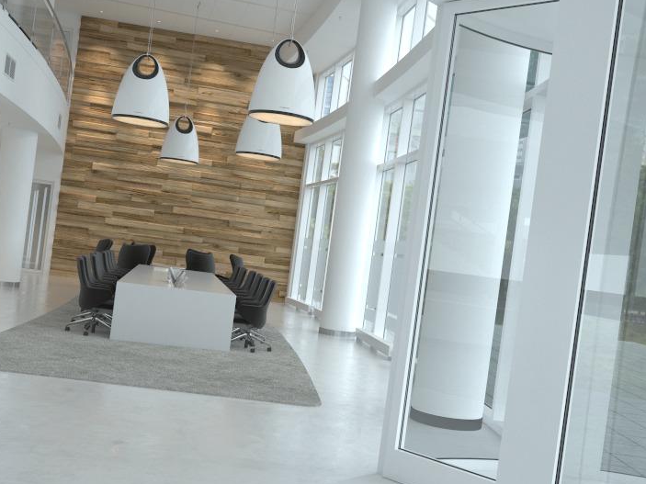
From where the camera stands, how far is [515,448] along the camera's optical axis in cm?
231

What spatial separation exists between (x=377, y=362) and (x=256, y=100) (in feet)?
13.0

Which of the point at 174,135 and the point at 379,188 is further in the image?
the point at 174,135

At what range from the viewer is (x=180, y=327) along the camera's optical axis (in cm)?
1030

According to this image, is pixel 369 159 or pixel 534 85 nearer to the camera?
pixel 534 85

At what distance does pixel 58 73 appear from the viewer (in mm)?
16800

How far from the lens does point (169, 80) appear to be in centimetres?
2135

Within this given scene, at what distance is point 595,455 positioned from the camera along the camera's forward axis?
2189mm

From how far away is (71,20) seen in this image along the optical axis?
21.0 meters

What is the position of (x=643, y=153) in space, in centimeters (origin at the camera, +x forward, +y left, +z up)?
(219, -86, 24)

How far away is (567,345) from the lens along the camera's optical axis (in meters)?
2.24

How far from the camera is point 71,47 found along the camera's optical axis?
21112 millimetres

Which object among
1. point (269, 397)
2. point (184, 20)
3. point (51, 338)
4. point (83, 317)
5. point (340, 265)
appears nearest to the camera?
point (269, 397)

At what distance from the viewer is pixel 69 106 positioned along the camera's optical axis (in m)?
21.0

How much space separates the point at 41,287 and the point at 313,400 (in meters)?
10.6

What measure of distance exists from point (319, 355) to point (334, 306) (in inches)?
127

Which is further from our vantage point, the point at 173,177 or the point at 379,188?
the point at 173,177

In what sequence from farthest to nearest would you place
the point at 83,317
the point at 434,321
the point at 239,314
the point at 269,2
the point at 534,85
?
the point at 269,2
the point at 83,317
the point at 239,314
the point at 434,321
the point at 534,85

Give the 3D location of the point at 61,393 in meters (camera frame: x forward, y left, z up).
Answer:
(6.62, 2.14, -1.24)

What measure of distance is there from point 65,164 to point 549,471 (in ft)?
66.5

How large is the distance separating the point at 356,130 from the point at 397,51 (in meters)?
2.04

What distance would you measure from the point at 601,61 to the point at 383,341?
10.4 metres

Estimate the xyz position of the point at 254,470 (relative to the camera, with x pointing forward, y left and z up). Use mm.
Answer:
(5064, 432, -1433)
